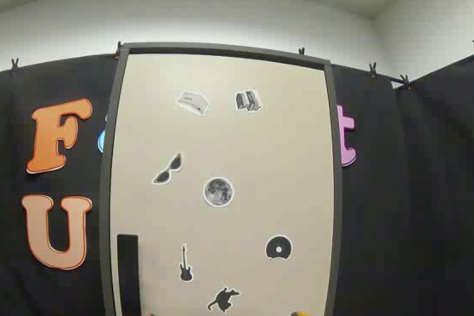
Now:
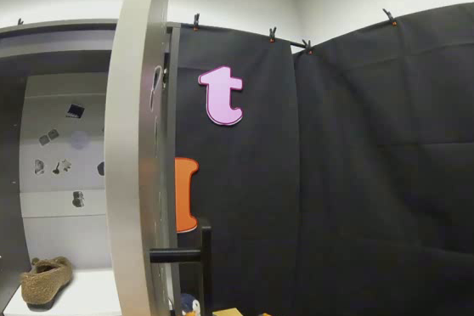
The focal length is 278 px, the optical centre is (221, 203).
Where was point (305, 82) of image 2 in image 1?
[409, 119]
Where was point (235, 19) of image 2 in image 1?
[330, 53]
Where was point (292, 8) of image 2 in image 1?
[376, 39]
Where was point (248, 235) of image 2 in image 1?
[361, 275]
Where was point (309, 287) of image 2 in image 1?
out of view
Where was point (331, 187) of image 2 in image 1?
[440, 226]
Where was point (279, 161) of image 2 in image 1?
[392, 201]
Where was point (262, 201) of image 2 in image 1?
[377, 241]
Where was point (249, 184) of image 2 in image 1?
[365, 224]
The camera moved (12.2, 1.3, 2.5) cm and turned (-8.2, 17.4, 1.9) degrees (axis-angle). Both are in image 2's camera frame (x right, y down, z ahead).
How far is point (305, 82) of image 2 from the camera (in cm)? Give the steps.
In image 1: (409, 119)
Lens distortion: too large to triangulate
Estimated depth: about 104.8 cm
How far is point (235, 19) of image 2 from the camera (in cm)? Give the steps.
In image 1: (330, 53)
Lens distortion: too large to triangulate
Estimated depth: about 99.6 cm
